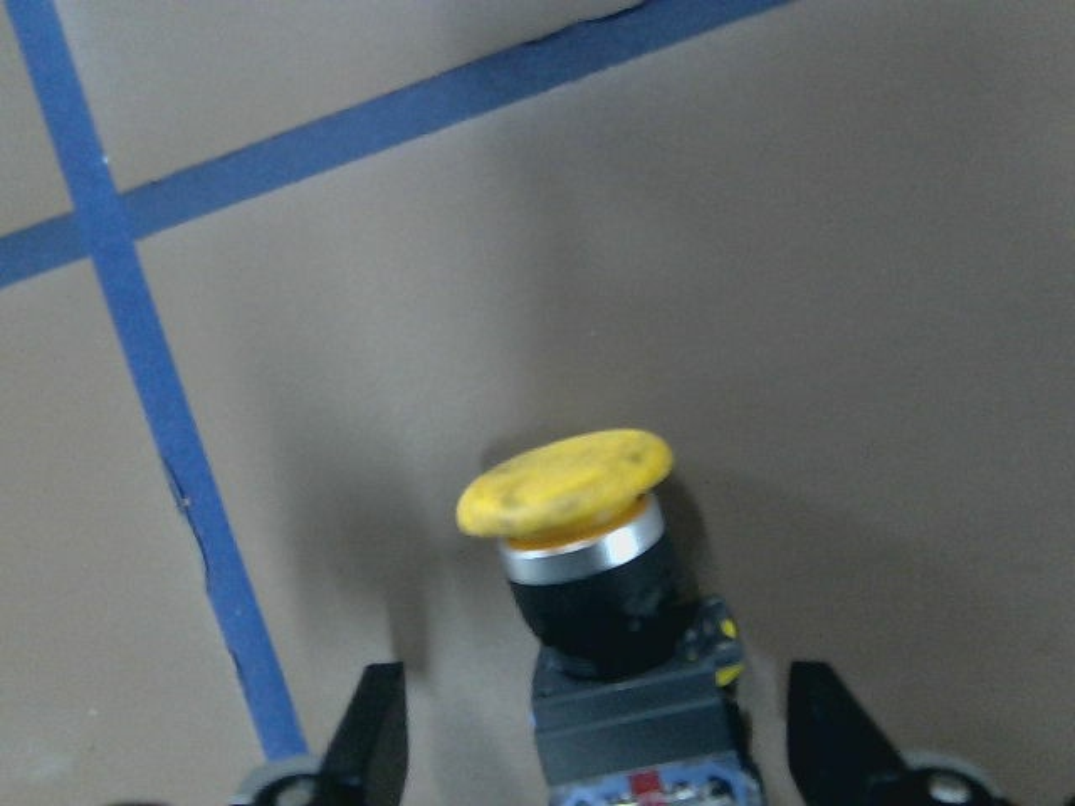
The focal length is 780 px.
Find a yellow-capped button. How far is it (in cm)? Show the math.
Pixel: (576, 482)
Edges: (457, 514), (672, 460)
Size in the image = sqrt((672 - 457)^2 + (514 - 460)^2) = 222 px
Physical size: about 3.8 cm
Depth = focal length * physical size / size in the image = 780 * 3.8 / 222 = 13.4 cm
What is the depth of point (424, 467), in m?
0.16
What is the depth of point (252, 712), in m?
0.17
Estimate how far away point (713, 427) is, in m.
0.15
